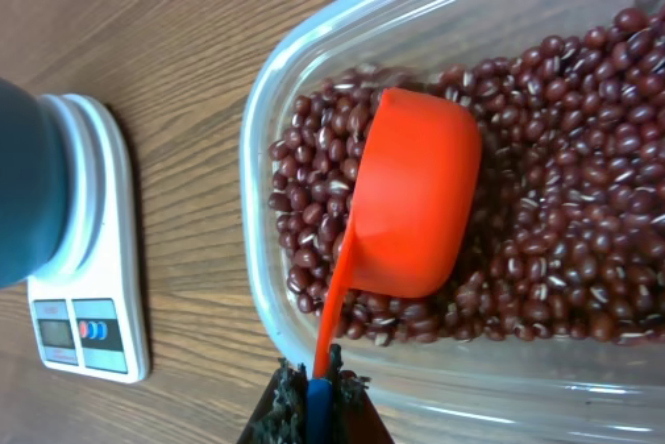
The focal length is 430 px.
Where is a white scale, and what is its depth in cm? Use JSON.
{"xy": [84, 291], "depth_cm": 31.7}
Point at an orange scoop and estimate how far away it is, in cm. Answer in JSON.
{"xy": [418, 170], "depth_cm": 11.3}
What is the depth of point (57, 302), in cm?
34.4
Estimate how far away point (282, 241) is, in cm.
14.4
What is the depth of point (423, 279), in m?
0.122
